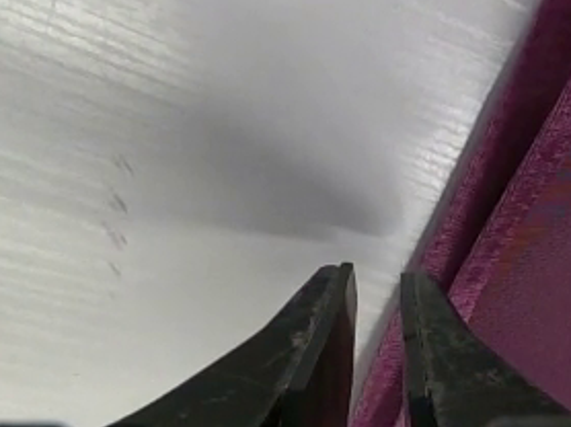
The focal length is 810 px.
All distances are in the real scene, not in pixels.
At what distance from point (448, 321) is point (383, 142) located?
4.9cm

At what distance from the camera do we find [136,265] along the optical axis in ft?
0.540

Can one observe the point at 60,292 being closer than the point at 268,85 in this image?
No

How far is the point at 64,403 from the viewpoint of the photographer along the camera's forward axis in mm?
182

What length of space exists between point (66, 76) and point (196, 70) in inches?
0.86

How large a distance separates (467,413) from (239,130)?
0.082 metres

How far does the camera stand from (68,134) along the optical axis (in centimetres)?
15.0

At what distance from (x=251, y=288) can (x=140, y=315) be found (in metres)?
0.023

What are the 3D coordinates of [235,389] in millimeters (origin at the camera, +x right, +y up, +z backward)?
(-5, -20, -92)

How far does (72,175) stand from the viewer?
15.4 cm

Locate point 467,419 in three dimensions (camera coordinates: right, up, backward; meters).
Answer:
(0.018, -0.021, -0.078)

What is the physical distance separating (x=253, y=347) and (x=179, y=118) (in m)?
0.057

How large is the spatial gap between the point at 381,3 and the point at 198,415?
8.2 centimetres

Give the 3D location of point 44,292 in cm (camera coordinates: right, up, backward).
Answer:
(-4.7, -1.6, -16.7)

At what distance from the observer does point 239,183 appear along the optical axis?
6.11 inches

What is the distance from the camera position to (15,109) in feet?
0.485

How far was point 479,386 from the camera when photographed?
0.088 m

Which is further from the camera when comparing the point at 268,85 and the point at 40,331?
the point at 40,331

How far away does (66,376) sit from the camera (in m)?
0.178

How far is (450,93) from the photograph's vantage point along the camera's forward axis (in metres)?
0.146
